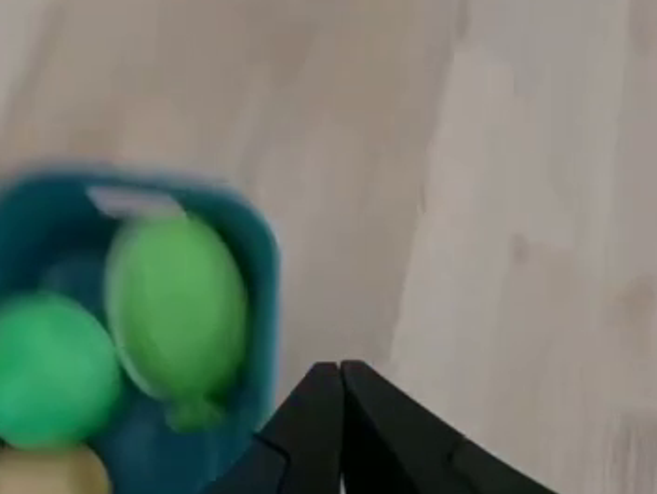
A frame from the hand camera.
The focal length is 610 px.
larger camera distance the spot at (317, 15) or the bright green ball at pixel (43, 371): spot at (317, 15)
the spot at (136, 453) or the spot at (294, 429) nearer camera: spot at (294, 429)
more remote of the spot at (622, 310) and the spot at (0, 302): spot at (622, 310)
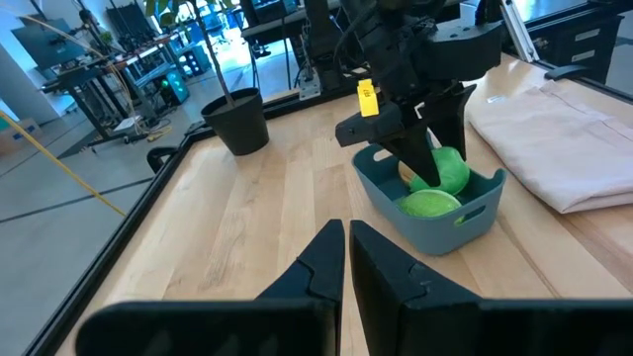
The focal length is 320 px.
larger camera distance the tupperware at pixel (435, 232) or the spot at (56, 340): spot at (56, 340)
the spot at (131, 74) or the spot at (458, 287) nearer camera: spot at (458, 287)
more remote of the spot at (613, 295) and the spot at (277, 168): spot at (277, 168)
